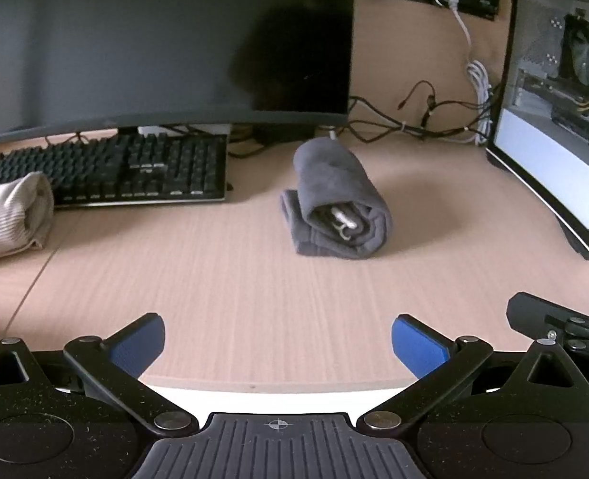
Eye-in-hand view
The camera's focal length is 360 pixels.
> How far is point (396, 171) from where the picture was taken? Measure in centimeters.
Somewhere near 56.6 centimeters.
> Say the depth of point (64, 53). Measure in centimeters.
The depth is 38.3 centimeters.
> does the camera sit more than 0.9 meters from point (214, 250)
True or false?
false
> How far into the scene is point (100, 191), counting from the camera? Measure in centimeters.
Somewhere near 42.6 centimeters.
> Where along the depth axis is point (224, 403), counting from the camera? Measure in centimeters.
About 24.3 centimeters.
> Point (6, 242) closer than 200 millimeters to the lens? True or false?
false
